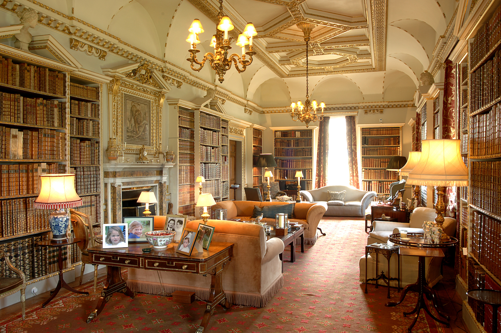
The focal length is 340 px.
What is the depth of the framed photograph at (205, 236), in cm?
349.6
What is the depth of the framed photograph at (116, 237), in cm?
365.8
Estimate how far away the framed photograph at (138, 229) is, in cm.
383.6
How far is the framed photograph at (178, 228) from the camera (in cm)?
385.7
